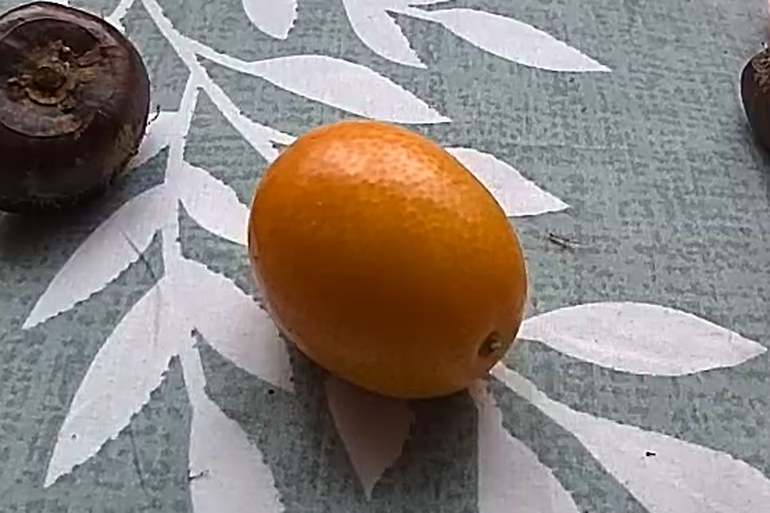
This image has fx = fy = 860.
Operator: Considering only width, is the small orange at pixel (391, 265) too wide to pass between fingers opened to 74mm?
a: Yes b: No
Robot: b: No
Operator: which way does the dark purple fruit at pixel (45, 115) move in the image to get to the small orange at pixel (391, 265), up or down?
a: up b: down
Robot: b: down
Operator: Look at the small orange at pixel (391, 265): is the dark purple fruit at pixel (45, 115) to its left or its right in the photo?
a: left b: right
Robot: a: left
